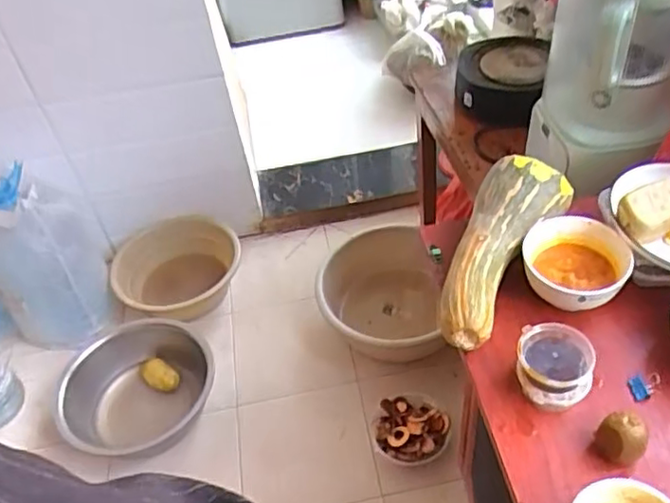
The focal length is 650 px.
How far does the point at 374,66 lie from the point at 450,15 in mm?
620

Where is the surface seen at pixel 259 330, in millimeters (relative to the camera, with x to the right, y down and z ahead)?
(-201, 211, 1753)

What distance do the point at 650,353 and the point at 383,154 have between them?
135.0 cm

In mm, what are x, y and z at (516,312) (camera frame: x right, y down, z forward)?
(221, 74, 782)

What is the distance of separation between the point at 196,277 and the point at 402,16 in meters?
1.22

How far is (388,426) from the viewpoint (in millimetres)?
1384

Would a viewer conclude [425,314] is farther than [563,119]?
Yes

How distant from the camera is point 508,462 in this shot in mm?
658

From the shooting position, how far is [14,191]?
141.8 cm

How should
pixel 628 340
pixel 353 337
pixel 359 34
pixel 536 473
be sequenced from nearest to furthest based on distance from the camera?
pixel 536 473
pixel 628 340
pixel 353 337
pixel 359 34

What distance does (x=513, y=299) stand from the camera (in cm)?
78.6

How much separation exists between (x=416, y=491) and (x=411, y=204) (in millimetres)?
827

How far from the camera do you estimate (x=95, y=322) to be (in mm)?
1869

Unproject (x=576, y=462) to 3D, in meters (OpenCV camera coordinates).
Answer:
(0.248, 0.216, 0.657)

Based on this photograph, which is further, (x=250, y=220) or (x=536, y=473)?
(x=250, y=220)

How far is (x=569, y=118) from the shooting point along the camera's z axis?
0.98 meters

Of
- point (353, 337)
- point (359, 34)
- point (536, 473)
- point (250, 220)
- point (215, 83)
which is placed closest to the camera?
point (536, 473)

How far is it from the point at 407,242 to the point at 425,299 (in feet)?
0.51

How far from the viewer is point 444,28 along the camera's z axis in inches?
78.20

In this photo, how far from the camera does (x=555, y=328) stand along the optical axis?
70.1cm

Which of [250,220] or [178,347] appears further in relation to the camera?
[250,220]

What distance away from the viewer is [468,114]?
1239mm

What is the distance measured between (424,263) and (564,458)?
1.00m
